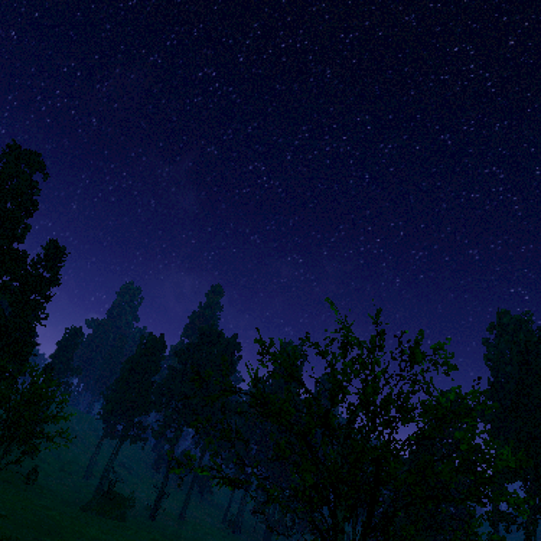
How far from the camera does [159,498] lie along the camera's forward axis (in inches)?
2934

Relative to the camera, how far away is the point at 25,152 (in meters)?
68.6

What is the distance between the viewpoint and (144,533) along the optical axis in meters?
63.7

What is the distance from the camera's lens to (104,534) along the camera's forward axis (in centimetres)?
5119

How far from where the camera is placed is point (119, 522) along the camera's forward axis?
64353mm

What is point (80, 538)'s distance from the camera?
145 feet

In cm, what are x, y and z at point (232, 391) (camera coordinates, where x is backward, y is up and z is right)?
(-2000, -521, -174)

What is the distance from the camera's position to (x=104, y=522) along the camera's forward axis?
6084cm

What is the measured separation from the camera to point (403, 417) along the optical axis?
21607 millimetres

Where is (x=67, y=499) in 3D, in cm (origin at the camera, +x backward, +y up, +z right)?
(-6894, -3521, -3158)

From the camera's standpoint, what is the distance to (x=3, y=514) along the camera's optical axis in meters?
40.6
